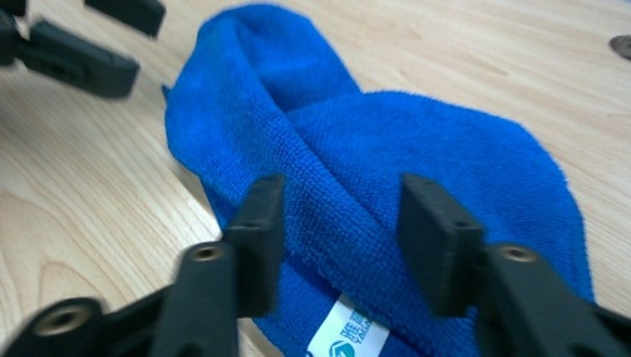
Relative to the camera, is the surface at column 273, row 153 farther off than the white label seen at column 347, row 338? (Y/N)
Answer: Y
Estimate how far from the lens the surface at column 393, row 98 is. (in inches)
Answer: about 6.2 inches
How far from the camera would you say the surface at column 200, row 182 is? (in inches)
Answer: about 6.7 inches
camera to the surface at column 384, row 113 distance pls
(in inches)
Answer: about 5.9 inches
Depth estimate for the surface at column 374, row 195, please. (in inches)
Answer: about 4.4 inches
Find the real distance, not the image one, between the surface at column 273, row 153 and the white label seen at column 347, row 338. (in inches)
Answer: about 2.7 inches
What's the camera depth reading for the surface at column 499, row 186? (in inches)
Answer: about 5.1 inches
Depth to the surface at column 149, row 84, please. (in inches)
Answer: about 8.8 inches
